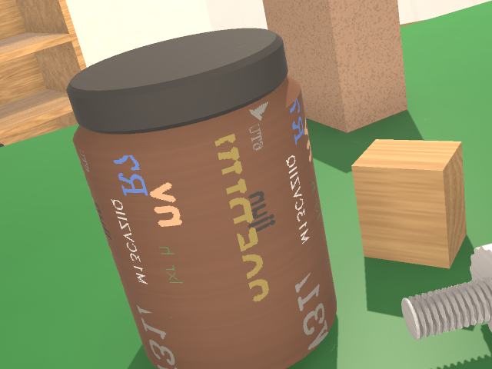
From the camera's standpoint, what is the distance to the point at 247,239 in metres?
0.200

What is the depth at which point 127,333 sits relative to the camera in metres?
0.275

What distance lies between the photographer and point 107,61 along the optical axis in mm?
230

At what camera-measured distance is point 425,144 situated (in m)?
0.278

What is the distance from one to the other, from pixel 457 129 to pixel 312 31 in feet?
0.412

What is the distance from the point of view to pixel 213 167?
187 mm

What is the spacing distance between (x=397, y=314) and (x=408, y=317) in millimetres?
34

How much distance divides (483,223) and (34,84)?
163.8 cm

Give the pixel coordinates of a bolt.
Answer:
(453, 301)

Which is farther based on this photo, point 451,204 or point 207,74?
point 451,204

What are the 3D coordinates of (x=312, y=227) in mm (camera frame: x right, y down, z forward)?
(25, 16, 221)

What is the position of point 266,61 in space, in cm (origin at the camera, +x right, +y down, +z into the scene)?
(0.7, -4.0, 19.2)

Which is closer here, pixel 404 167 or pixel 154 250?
pixel 154 250

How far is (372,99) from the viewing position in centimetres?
44.7

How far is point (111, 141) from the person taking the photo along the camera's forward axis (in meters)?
0.192

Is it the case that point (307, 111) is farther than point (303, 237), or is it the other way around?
point (307, 111)

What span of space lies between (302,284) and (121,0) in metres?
3.537

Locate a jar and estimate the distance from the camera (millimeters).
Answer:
(208, 198), 191 millimeters

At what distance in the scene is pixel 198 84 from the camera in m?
0.180
